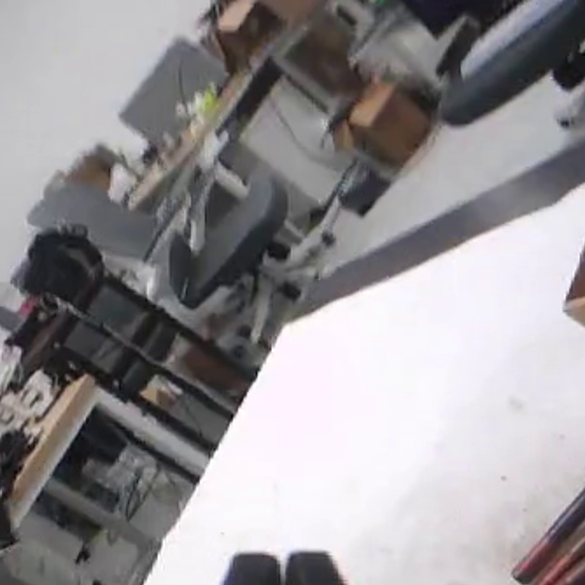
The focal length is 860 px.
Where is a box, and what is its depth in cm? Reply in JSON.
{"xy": [387, 123], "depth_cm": 338.1}
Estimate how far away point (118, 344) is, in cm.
236.5
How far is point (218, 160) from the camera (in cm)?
363.7
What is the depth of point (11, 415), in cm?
198.5
